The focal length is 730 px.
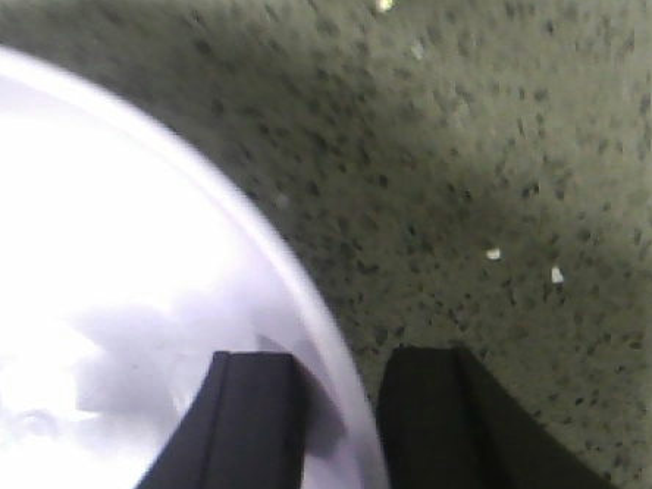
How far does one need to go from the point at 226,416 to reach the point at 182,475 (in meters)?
0.01

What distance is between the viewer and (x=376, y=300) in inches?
6.09

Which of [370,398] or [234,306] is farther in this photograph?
[370,398]

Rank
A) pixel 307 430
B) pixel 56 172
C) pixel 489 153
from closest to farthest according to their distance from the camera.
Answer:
pixel 307 430 → pixel 56 172 → pixel 489 153

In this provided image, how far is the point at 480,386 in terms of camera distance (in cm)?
9.7

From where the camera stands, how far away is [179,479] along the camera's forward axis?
0.270 feet

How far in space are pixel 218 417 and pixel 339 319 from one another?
2.53 inches

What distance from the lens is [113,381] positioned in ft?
0.50

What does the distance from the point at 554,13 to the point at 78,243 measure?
107mm

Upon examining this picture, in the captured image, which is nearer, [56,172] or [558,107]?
[56,172]

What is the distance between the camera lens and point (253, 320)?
12.8 centimetres

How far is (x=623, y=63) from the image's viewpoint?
6.02 inches

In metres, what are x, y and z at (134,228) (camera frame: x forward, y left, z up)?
(0.135, 0.035, 0.003)

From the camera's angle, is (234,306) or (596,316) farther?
(596,316)

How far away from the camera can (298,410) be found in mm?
99

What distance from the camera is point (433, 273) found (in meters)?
0.15

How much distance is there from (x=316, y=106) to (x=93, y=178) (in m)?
0.05

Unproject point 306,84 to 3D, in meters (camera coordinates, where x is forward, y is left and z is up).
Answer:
(0.147, 0.004, 0.033)

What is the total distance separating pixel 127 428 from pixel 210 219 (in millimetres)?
56

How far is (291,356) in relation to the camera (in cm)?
10.6

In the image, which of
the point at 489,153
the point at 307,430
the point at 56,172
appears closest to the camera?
the point at 307,430

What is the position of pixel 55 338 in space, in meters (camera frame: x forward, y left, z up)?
(0.152, 0.055, -0.019)
